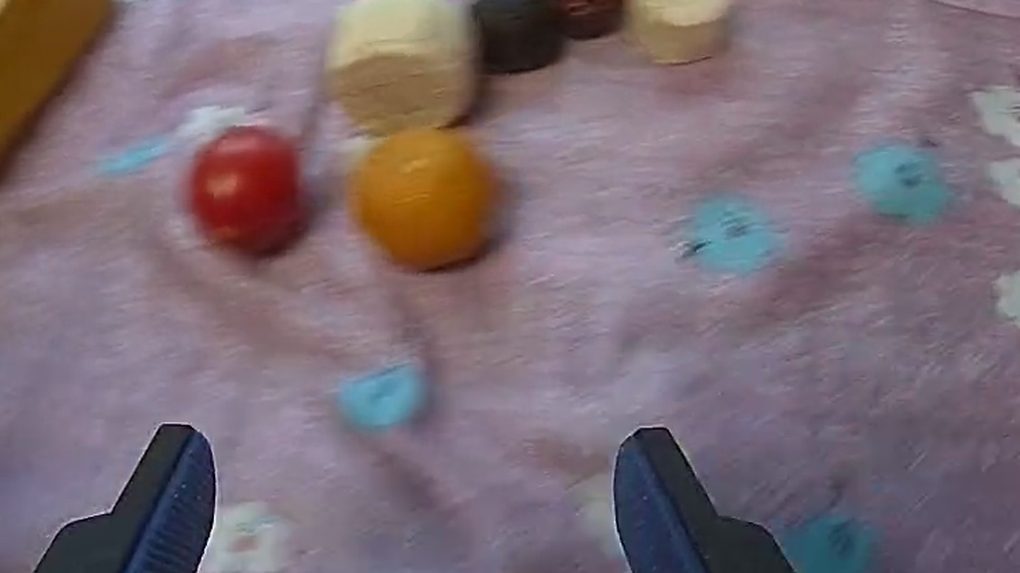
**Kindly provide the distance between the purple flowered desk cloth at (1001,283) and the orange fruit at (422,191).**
About 13.7 cm.

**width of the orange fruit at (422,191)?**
About 3.2 cm.

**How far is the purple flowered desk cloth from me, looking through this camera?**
About 15.9 cm.

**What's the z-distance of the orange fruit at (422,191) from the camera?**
About 17.9 cm.

